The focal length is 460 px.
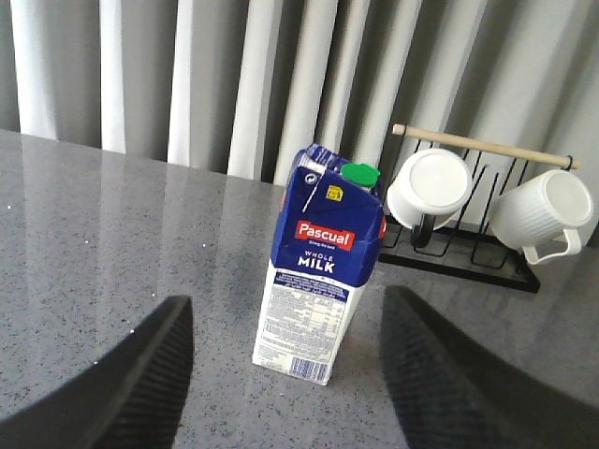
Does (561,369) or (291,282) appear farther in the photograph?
(561,369)

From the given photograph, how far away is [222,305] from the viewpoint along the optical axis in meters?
0.49

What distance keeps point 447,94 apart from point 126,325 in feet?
1.83

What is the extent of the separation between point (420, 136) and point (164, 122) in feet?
1.51

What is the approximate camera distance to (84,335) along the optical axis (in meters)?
0.42

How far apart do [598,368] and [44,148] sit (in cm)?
84.5

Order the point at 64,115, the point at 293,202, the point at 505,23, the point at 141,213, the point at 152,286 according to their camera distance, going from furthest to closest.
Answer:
the point at 64,115 → the point at 505,23 → the point at 141,213 → the point at 152,286 → the point at 293,202

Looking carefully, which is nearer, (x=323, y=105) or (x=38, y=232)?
(x=38, y=232)

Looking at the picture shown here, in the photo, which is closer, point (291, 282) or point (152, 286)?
point (291, 282)

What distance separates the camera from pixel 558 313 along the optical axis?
0.61m

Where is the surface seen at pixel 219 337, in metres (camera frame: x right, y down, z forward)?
(-0.078, 0.130, 0.450)

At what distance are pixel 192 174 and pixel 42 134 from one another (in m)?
0.28

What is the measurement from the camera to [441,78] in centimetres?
71.1

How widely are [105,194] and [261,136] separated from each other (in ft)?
0.89

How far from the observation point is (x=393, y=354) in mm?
108

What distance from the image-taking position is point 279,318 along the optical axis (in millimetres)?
396

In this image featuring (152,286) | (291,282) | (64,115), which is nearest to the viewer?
(291,282)

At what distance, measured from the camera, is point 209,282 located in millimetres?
527

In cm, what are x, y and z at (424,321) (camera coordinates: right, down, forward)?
(2.6, 2.4, 9.5)

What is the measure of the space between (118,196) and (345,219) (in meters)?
0.43

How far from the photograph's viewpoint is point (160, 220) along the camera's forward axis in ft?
2.07

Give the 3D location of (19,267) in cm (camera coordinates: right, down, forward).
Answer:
(-29.5, 6.8, 48.7)

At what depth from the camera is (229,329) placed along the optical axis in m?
0.46
